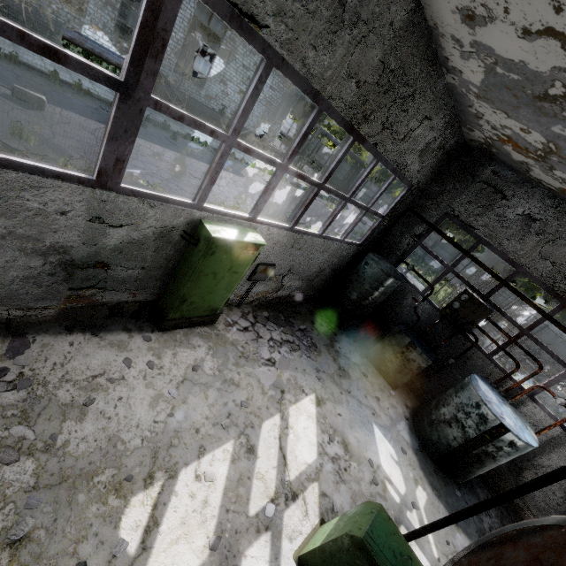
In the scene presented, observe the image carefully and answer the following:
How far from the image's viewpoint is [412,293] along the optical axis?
980 cm

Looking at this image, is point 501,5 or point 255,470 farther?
point 255,470

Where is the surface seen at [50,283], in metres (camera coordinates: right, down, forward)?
(-3.42, 0.01, 4.17)

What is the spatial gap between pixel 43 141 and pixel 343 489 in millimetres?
12222

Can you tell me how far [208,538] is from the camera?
3.78 metres

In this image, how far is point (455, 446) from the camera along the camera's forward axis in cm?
733

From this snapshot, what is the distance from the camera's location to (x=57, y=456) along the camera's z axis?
3.53 metres

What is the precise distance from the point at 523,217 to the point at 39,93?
56.4ft

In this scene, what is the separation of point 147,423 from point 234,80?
3046 cm

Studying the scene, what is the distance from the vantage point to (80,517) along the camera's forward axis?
128 inches

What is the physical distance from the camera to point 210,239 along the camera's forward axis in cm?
473

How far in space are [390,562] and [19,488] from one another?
176 inches

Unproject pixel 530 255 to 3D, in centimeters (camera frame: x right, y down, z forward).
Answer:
(687, -77, 787)

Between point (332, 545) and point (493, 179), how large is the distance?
9746 mm

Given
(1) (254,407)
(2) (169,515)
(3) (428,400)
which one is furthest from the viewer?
(3) (428,400)

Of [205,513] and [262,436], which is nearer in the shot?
[205,513]

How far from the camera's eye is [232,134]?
415 cm

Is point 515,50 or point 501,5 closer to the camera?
point 501,5

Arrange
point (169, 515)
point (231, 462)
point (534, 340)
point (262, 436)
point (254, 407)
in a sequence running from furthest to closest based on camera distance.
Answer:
point (534, 340), point (254, 407), point (262, 436), point (231, 462), point (169, 515)

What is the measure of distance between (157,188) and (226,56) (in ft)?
71.9

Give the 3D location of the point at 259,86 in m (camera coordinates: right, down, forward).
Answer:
(-0.32, -2.69, 3.87)

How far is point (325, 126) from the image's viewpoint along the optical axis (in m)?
51.5

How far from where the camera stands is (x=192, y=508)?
12.9ft
